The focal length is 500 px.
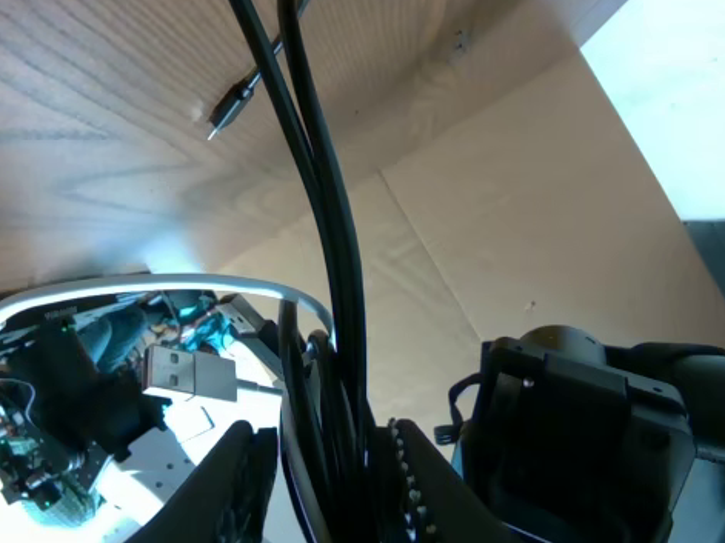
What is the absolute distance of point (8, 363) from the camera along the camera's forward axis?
41.4 cm

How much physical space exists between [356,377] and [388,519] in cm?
2.9

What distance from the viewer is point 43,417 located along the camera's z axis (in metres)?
0.404

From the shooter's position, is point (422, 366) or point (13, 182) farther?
point (422, 366)

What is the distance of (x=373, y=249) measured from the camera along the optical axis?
986mm

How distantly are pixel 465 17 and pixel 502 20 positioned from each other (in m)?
0.089

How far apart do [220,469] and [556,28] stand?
0.689m

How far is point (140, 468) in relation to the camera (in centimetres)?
40.2

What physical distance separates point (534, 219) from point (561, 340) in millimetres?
737

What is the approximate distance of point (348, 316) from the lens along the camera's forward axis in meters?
0.110

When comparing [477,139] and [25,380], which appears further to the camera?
[477,139]

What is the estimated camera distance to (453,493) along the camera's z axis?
0.068 meters

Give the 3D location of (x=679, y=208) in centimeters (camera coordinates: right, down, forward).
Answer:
(55.8, -11.2, 91.7)

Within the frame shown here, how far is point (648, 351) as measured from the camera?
0.254 meters

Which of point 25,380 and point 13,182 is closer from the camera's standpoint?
point 13,182

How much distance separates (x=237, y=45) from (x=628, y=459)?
0.229 m

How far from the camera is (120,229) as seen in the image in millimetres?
397

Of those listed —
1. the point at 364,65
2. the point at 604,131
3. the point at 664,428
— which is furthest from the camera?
the point at 604,131

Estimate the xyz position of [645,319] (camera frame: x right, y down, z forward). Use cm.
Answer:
(51.7, 8.7, 94.9)

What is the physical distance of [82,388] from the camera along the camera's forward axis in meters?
0.426

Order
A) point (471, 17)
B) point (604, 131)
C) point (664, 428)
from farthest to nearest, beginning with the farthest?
point (604, 131) > point (471, 17) > point (664, 428)

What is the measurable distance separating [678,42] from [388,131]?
404 mm

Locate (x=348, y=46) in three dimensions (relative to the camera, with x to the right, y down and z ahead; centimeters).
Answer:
(-0.9, -14.0, 31.0)
